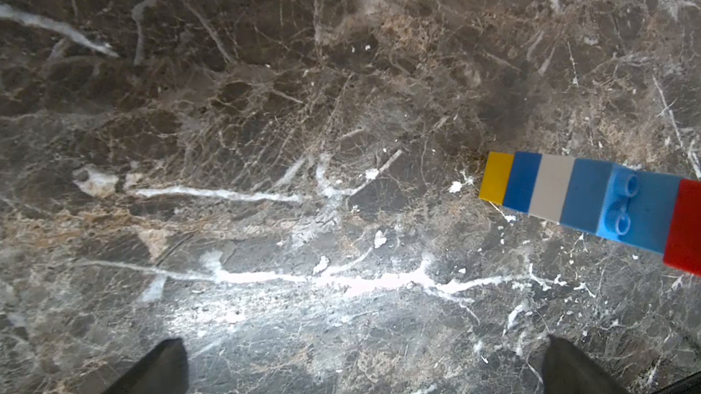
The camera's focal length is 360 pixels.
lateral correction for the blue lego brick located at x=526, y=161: right
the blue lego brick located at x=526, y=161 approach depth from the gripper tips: 11.9 cm
